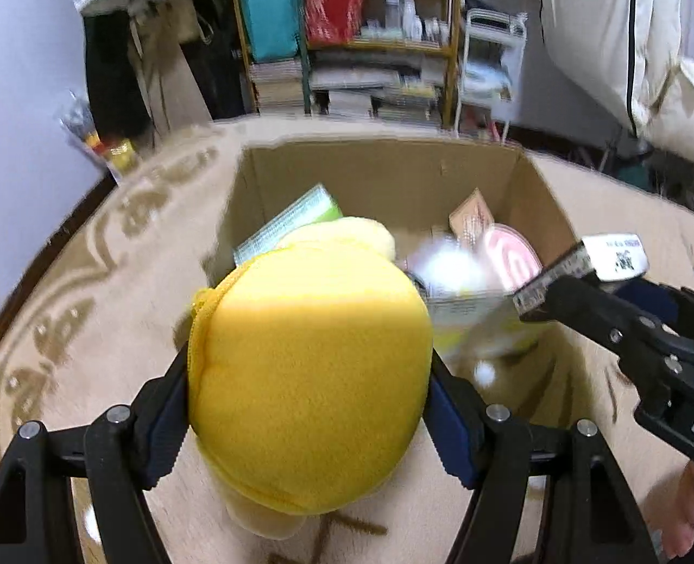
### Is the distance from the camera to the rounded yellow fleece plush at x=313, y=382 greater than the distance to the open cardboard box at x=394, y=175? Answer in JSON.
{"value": false}

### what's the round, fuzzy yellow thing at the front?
a plush toy or small cushion

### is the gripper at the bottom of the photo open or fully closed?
open, with its fingers around something

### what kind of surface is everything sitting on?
it's a beige cloth or blanket with a brown pattern on it.

